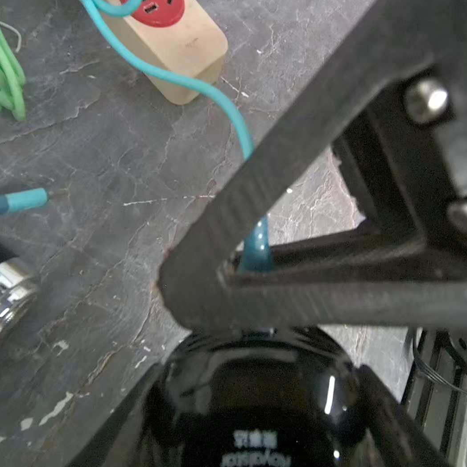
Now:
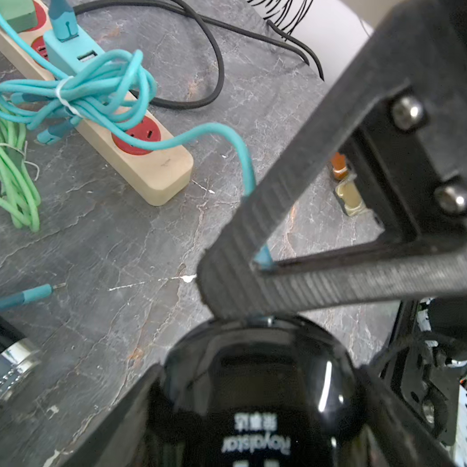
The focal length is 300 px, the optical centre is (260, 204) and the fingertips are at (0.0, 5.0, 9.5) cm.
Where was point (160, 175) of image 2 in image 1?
[182, 62]
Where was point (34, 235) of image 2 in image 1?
[20, 126]
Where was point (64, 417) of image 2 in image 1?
[75, 354]
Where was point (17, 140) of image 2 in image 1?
out of view
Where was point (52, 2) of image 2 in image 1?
out of view
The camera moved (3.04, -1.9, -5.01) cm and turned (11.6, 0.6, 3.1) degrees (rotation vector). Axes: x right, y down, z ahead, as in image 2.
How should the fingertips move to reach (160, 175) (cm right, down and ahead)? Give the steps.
Same point in image 1: (182, 62)
Lens distortion: small, but non-square pixels can throw off triangulation
Depth by eye ~ 23.9 cm
Right of the camera = (x - centre x) * depth / focal length = (160 - 260) * 23.9 / 300 = -8.0 cm
Down from the camera = (y - centre y) * depth / focal length = (175 - 204) * 23.9 / 300 = -2.3 cm
Offset = (right, down, depth) - fingertips = (-8.0, -2.3, 23.9) - (0.0, 5.0, 9.5) = (-8.0, -7.3, 14.4) cm
If I closed now, would that point be between the fingertips? no
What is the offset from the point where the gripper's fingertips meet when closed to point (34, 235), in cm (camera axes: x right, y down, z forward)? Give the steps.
Same point in image 1: (20, 126)
Lens distortion: small, but non-square pixels can throw off triangulation
Depth by eye ~ 20.5 cm
Right of the camera = (x - centre x) * depth / focal length = (34 - 260) * 20.5 / 300 = -15.4 cm
Down from the camera = (y - centre y) * depth / focal length = (235 - 204) * 20.5 / 300 = 2.1 cm
Offset = (right, down, depth) - fingertips = (-15.4, 2.1, 20.5) - (0.0, 5.0, 9.5) = (-15.4, -2.9, 11.0) cm
If I closed now, would that point be between the fingertips? no
